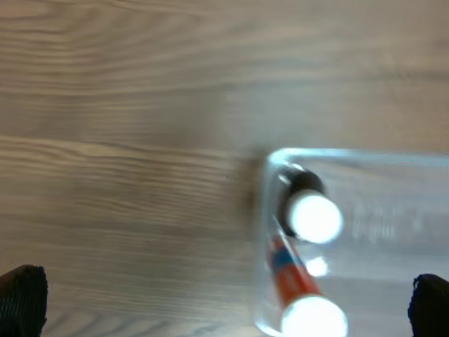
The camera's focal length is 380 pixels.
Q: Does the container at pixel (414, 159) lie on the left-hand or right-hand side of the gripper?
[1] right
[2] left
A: 1
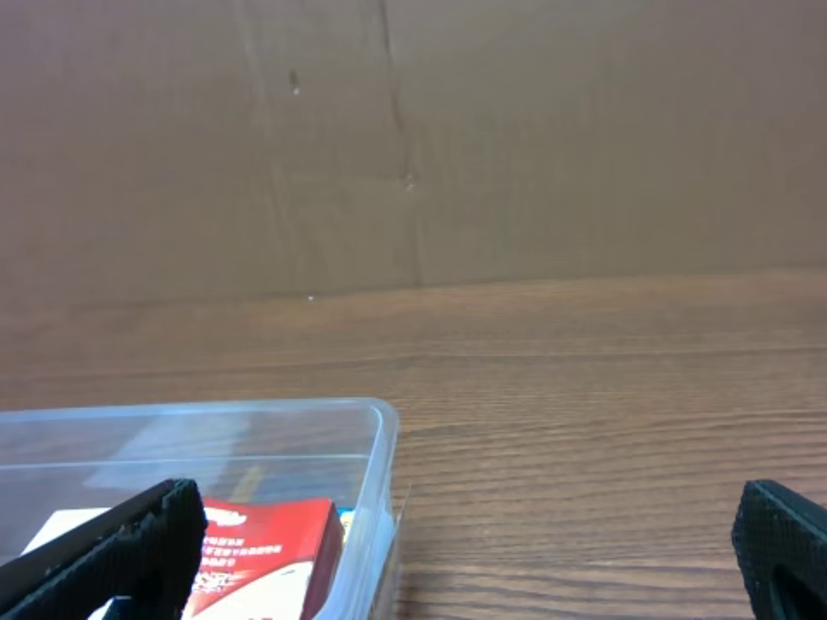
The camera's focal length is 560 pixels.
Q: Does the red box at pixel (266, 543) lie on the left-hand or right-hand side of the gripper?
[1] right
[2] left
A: 2
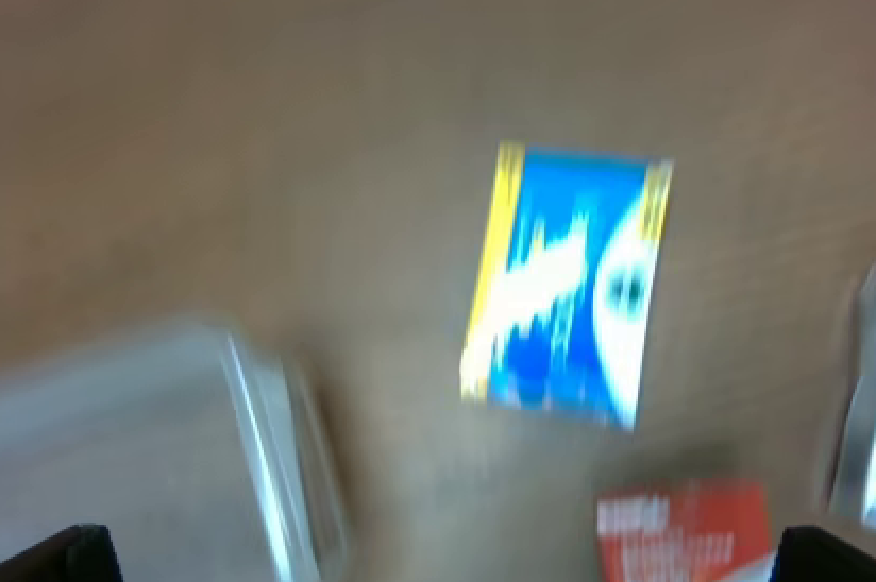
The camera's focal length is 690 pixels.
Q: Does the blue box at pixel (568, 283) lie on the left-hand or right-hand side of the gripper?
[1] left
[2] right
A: 2
